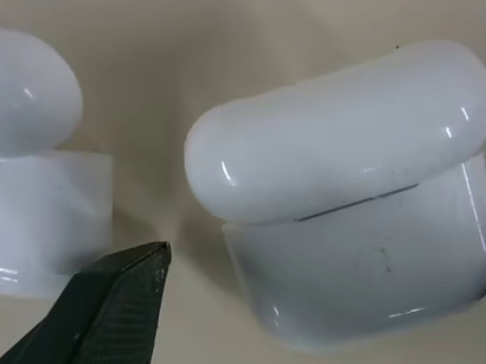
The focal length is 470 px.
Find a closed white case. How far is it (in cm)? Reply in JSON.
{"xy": [350, 196], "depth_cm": 8.1}
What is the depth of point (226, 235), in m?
0.094
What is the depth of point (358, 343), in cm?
8.9
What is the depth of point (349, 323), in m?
0.086
